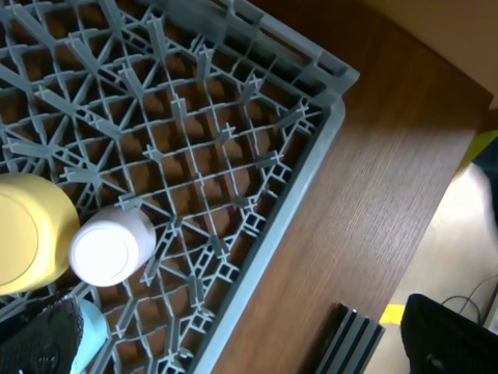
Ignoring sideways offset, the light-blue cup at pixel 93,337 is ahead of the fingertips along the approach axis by 169 mm.
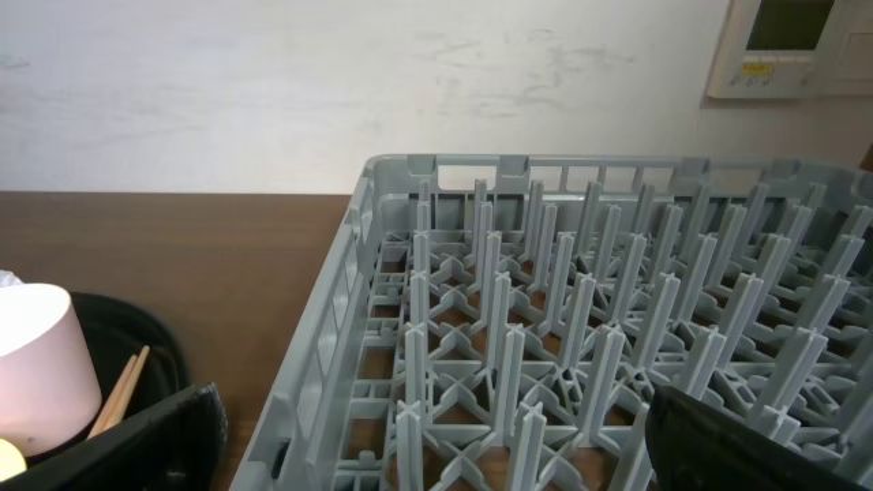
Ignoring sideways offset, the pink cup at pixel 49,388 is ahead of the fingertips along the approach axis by 116 mm.
